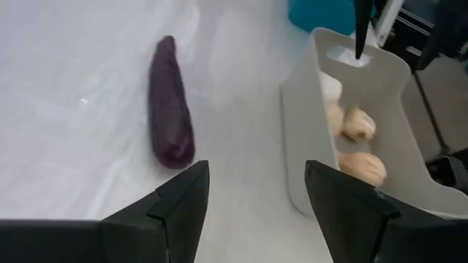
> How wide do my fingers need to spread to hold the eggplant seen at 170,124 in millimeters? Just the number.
31
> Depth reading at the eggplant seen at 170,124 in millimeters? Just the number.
186
